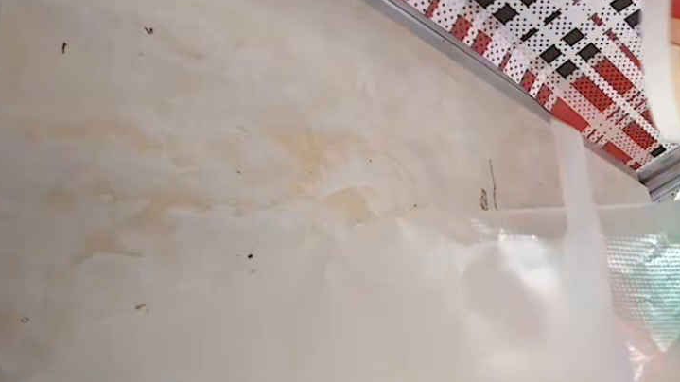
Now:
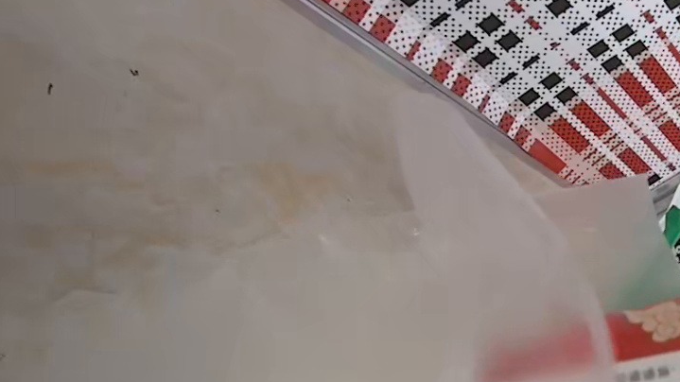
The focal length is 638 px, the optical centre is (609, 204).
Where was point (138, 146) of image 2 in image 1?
[156, 106]
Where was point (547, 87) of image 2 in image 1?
[568, 44]
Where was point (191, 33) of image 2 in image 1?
out of view
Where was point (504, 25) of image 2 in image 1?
out of view
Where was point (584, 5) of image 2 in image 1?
out of view
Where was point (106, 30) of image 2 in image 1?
out of view
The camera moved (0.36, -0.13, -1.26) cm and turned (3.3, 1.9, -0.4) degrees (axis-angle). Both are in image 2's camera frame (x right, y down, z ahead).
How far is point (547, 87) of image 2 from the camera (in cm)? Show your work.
Match in image 1: (568, 44)
Lens distortion: small, but non-square pixels can throw off triangulation
Depth ≈ 75.9 cm
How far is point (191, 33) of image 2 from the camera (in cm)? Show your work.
Match in image 1: out of view, so can't triangulate
Depth ≈ 40.7 cm
